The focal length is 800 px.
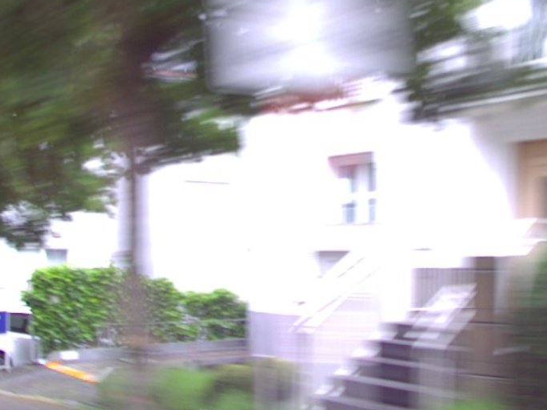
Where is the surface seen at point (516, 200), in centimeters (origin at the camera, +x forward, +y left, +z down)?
(1000, -305, -4)

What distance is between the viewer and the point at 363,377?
30.0 feet

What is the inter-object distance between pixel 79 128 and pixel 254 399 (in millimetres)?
3340

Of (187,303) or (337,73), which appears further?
(187,303)

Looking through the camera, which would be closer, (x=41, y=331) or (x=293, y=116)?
(x=293, y=116)

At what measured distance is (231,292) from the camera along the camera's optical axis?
17.5 m

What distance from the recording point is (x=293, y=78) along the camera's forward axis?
2.29 meters

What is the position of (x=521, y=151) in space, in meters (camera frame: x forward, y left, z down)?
(10.05, -3.11, -0.65)

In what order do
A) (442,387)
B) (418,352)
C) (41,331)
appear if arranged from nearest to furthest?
(442,387) < (418,352) < (41,331)

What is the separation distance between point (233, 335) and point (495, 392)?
1164cm

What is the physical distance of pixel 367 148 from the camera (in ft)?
38.6

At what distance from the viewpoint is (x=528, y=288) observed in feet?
22.4

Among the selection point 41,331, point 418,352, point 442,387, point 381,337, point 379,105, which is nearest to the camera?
point 379,105

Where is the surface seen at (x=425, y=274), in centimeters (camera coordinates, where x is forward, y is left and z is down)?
(955, -183, 82)

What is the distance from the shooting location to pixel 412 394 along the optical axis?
7.58 meters

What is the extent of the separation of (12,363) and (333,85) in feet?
47.2

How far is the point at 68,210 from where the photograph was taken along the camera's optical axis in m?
10.4

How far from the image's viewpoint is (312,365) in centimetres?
816

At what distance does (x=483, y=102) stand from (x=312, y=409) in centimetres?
467

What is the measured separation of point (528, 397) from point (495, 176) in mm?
3938

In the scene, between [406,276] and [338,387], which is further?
[406,276]

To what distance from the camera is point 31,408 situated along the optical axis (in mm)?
10963

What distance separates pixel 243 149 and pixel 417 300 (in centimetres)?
1176
